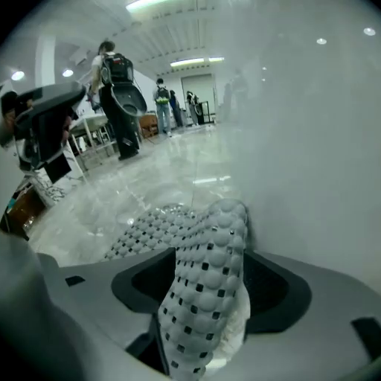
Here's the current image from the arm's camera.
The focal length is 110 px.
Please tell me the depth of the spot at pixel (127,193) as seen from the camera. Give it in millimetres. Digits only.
532
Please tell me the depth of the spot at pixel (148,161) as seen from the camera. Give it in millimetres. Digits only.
942
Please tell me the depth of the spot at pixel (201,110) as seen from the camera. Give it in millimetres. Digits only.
4507
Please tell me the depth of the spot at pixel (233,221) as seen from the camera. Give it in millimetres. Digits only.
173
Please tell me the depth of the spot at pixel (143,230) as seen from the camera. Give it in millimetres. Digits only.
297
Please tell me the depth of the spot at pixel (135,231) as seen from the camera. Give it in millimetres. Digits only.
298
